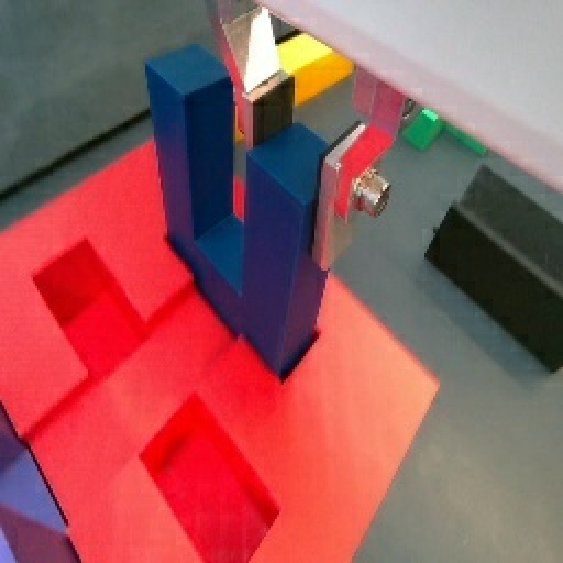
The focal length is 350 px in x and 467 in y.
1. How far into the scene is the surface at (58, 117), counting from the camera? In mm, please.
I'd estimate 298 mm.
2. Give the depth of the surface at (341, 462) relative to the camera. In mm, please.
Roughly 167 mm.
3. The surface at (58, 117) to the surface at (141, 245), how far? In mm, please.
I get 165 mm.
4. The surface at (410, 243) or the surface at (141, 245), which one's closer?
It looks like the surface at (141, 245) is nearer.
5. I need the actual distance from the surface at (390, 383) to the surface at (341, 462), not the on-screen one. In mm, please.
45 mm
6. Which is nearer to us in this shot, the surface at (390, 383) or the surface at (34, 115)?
The surface at (390, 383) is closest.
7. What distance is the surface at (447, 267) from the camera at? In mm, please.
Looks like 295 mm.
